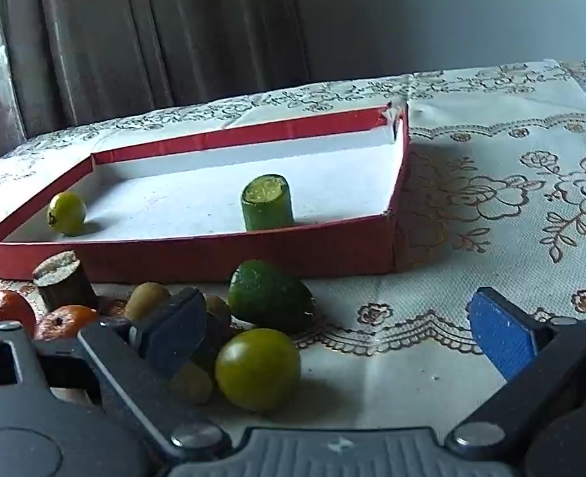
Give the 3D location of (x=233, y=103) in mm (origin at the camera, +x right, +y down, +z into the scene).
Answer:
(-85, -187, 654)

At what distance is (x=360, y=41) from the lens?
3.970 feet

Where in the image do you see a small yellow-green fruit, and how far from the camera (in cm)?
[67,212], 36.6 cm

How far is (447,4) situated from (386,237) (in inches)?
38.78

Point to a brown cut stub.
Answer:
(64,282)

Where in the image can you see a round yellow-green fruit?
(258, 369)

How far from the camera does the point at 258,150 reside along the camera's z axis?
0.426 m

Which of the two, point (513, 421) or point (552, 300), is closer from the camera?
point (513, 421)

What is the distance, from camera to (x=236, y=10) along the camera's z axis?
1.185 metres

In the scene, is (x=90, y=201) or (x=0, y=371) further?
(x=90, y=201)

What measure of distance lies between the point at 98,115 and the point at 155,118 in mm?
302

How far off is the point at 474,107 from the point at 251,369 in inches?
14.94

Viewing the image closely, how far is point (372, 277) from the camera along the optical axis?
25.2 centimetres

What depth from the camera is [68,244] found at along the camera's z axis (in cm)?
28.4

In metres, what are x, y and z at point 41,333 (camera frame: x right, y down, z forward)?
(-0.123, 0.049, 0.210)

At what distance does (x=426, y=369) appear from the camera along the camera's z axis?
19.0 centimetres

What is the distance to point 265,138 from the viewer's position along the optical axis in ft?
1.385

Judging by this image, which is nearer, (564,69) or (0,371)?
(0,371)

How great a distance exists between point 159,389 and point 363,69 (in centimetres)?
129.1

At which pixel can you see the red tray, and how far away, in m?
[190,259], 0.267 m

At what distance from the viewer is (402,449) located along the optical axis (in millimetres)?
58
